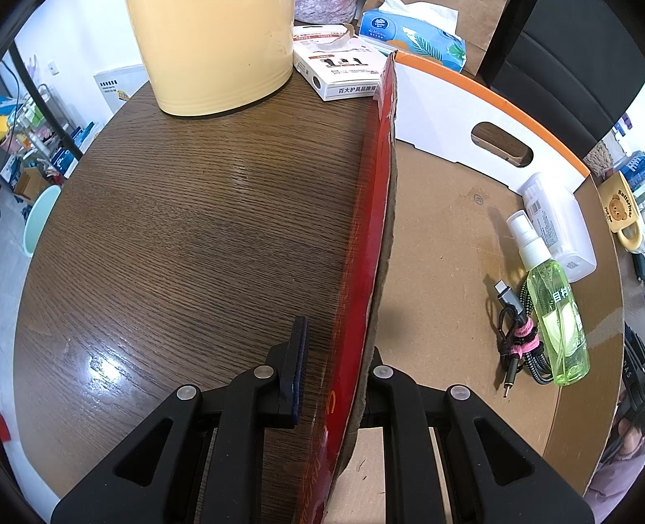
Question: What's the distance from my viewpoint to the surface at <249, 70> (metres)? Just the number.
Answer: 0.149

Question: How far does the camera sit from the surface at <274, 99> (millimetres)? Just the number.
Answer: 183

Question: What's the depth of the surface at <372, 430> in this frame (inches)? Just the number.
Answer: 4.5

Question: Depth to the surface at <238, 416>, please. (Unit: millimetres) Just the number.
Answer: 58

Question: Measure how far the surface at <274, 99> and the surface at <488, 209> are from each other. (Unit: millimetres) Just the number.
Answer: 200

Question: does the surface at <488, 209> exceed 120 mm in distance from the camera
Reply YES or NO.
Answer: YES

